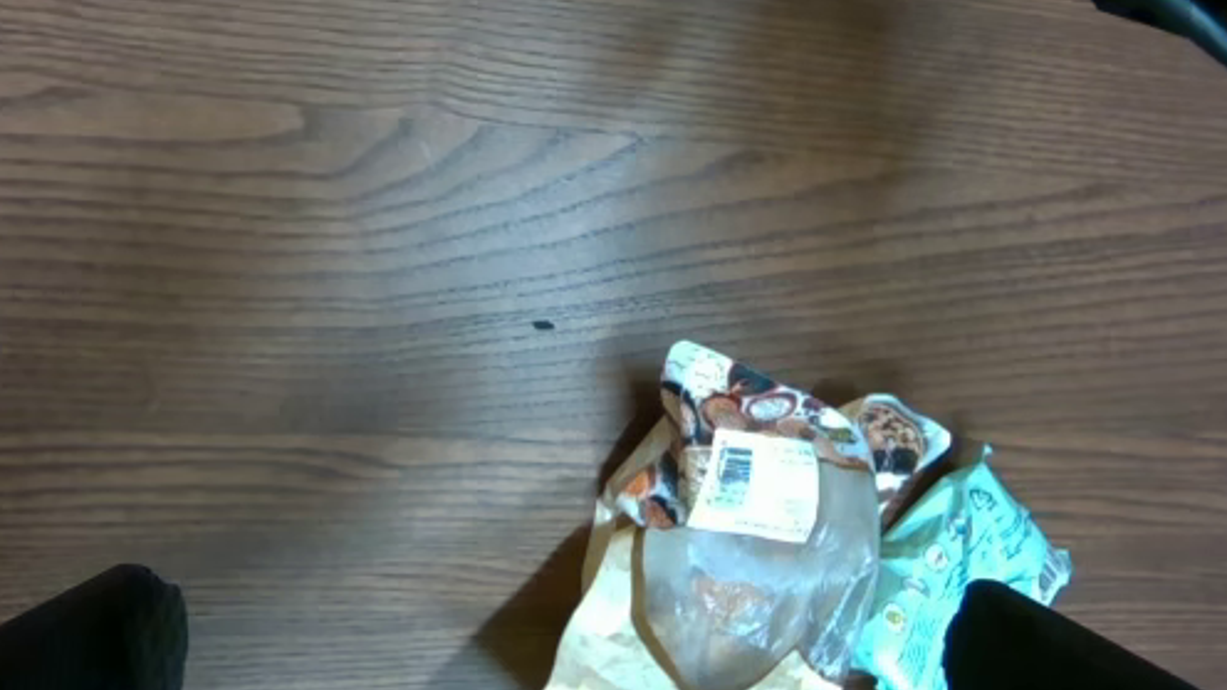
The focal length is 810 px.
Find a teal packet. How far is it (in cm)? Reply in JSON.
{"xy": [966, 537], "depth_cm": 34.8}
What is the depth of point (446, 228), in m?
0.312
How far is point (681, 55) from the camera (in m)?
0.330
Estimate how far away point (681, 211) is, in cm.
33.3
